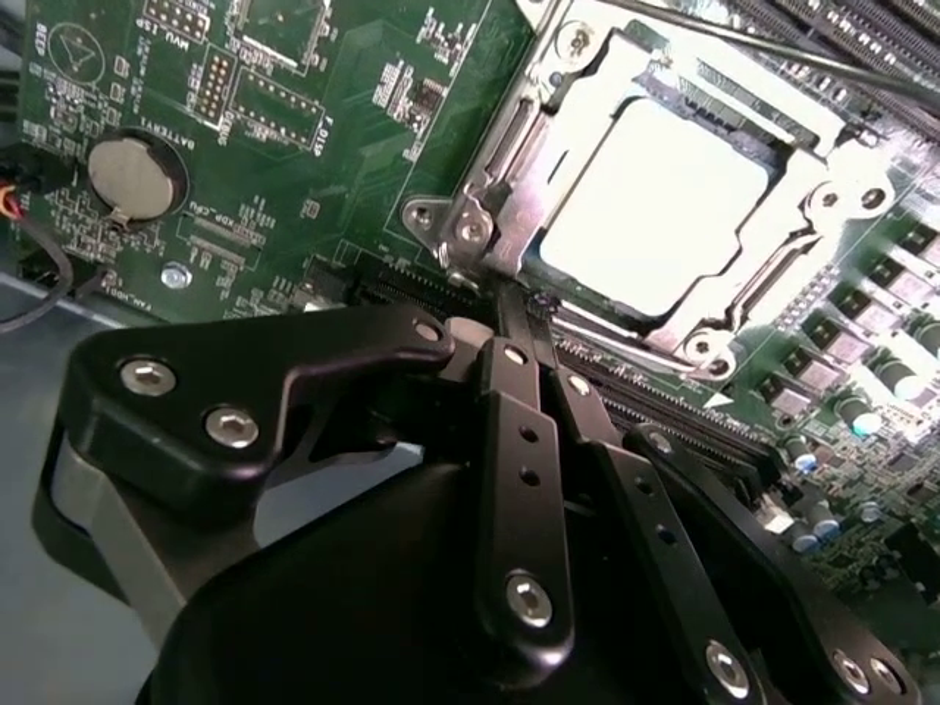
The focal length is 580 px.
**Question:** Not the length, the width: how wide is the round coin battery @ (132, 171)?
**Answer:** 2.3 cm

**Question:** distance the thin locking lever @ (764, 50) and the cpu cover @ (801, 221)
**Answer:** 4.2 cm

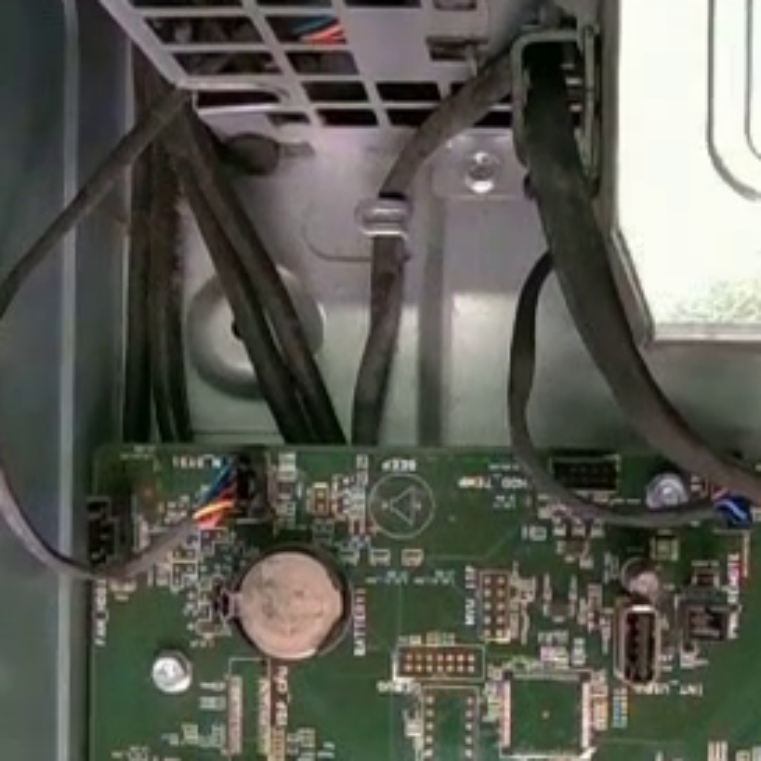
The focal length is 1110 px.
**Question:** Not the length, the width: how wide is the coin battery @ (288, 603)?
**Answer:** 2.2 cm

